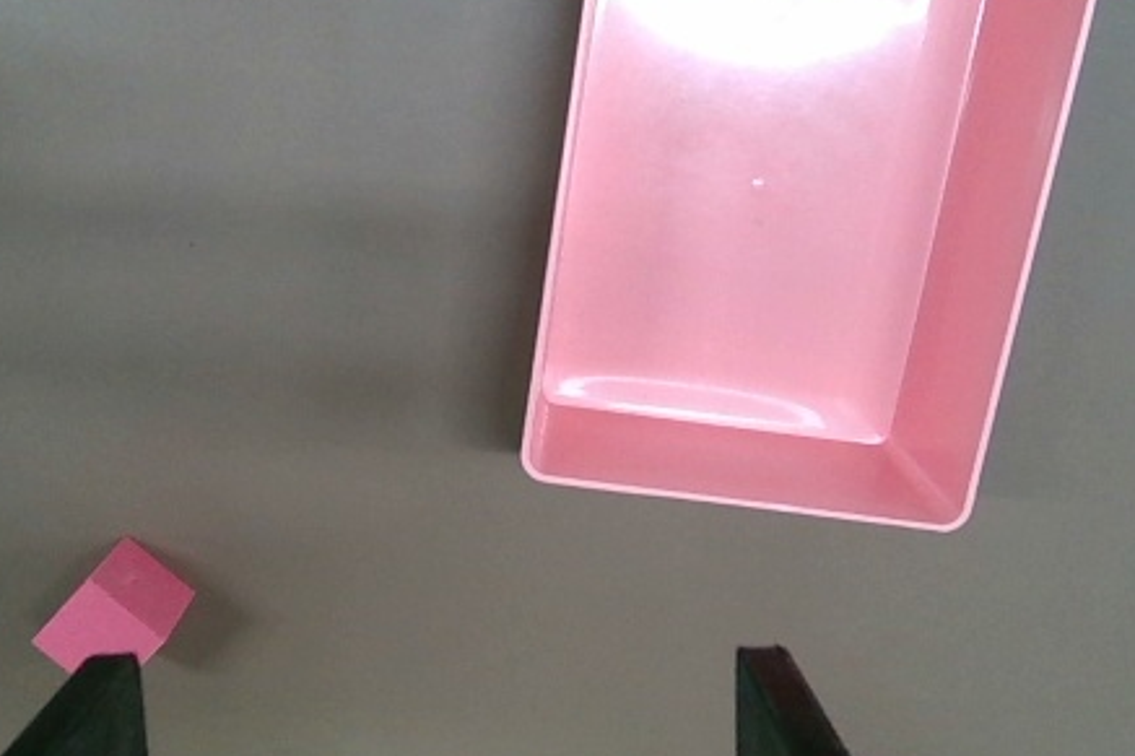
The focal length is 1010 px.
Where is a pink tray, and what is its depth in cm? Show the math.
Position in the image: (827, 58)
Edge pixels: (565, 155), (1036, 221)
Apparent size = sqrt((1036 - 565)**2 + (221 - 155)**2) = 476 px
Real size ~ 25.4 cm
Depth = focal length * real size / apparent size = 1010 * 25.4 / 476 = 53.9 cm
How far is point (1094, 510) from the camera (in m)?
0.64
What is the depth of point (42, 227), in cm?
61.7
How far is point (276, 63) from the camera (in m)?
0.59
